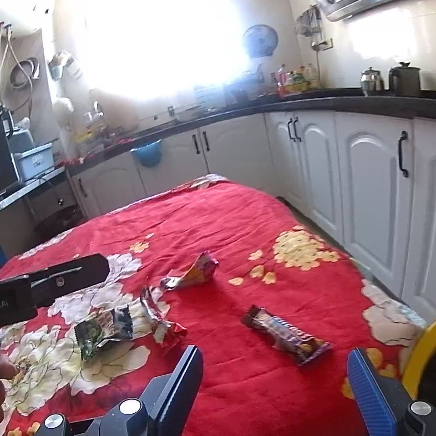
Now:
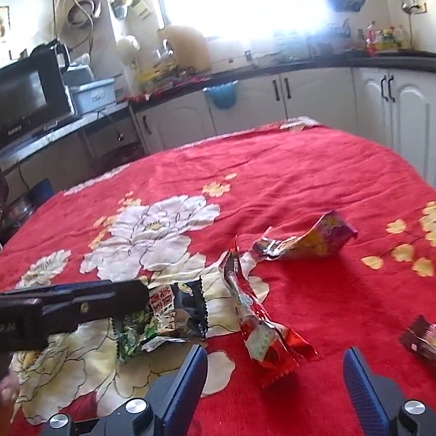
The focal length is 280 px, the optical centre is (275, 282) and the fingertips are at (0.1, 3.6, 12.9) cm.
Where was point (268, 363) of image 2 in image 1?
[165, 343]
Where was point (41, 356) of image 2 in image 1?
[28, 371]
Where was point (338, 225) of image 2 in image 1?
[207, 260]
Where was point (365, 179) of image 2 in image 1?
[242, 224]
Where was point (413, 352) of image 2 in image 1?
[251, 327]
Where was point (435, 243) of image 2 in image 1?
[279, 260]
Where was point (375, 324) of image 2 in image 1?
[231, 316]
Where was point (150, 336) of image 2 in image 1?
[100, 340]
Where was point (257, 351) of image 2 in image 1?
[159, 338]
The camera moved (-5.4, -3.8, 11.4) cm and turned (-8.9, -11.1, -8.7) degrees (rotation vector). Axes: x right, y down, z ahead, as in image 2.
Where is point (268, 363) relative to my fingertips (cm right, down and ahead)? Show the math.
In image 1: (165, 343)
Lens distortion: significant, but it mostly cancels in the depth
Without the rotation = (165, 343) rotated by (8.9, 11.1, 8.7) degrees = (221, 284)
Parallax in y = 284 - 363 = -79 px
Pixels from centre = 284 - 282 = 2 px
Depth = (focal length * move down - pixels from centre * move ahead) / parallax = (280 * (-3.8) - 2 * 11.4) / (-79) = (-1064 - 22.8) / (-79) = -1086.8 / (-79) = 13.8 cm
Right of the camera = (x - centre x) * depth / focal length = (268 - 275) * 13.8 / 280 = -0.3 cm
Down from the camera = (y - centre y) * depth / focal length = (363 - 282) * 13.8 / 280 = 4.0 cm
From the fingertips = (right, down, depth) - fingertips = (-0.3, 4.0, 13.8) - (0.1, 3.6, 12.9) = (-0.4, 0.4, 0.9) cm
Would closing now pinch that exact spot? maybe
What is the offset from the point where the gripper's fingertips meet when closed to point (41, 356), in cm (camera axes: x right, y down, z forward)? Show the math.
In image 1: (28, 371)
Lens distortion: too large to triangulate
Depth ≈ 17.3 cm
Right of the camera ≈ -20.5 cm
Down from the camera ≈ 6.5 cm
From the fingertips = (right, down, depth) - fingertips = (-20.5, 6.5, 17.3) - (0.1, 3.6, 12.9) = (-20.6, 2.9, 4.4) cm
Would closing now pinch that exact spot? no
